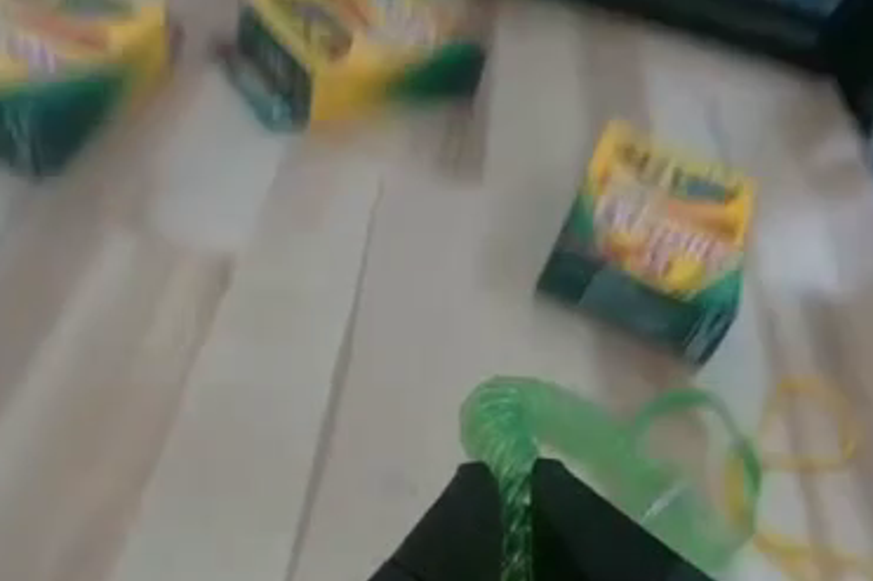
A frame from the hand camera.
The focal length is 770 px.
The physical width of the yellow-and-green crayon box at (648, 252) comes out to 0.071 m.
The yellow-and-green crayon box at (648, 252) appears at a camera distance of 0.296 m.
